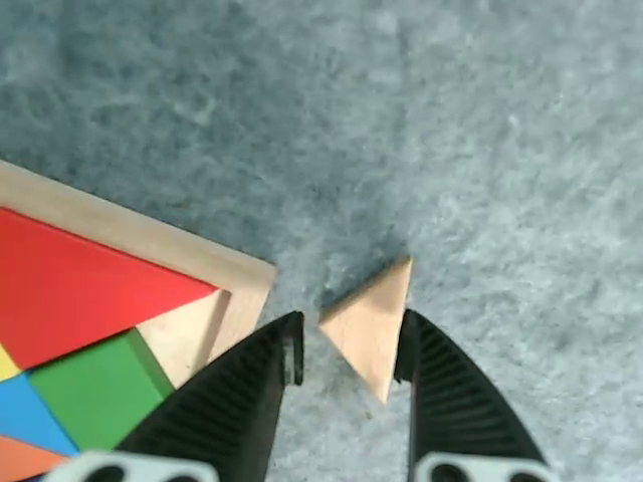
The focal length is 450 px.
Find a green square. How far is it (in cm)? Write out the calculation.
Pixel: (98, 391)
Opposite edges: (57, 419), (154, 359)
Apparent span = sqrt((154 - 57)**2 + (419 - 359)**2) = 114 px
Actual span ~ 3.6 cm
Depth = focal length * actual span / apparent span = 450 * 3.6 / 114 = 14.2 cm
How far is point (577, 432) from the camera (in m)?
0.15
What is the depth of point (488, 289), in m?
0.14
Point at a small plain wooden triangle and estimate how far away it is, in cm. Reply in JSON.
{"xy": [363, 325], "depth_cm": 13.5}
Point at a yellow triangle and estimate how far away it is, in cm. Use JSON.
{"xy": [10, 371], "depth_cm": 13.8}
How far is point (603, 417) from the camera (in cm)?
15.3
